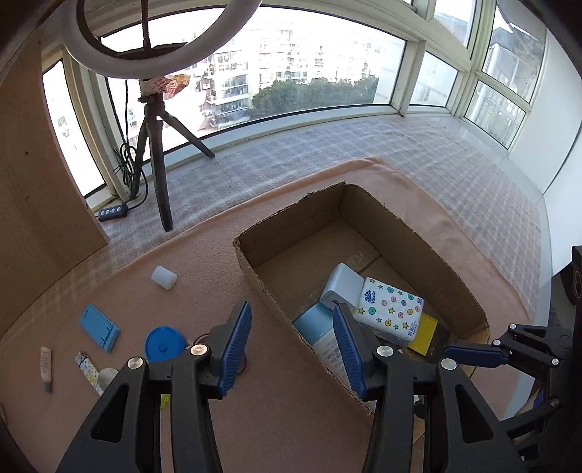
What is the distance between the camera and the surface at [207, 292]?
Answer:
about 0.262 metres
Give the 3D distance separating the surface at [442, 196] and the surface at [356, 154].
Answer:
about 0.227 metres
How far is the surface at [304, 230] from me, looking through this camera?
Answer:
about 0.300 metres
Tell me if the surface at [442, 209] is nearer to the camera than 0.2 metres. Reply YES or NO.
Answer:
NO
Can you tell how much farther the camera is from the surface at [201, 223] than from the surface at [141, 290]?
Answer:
about 0.070 metres
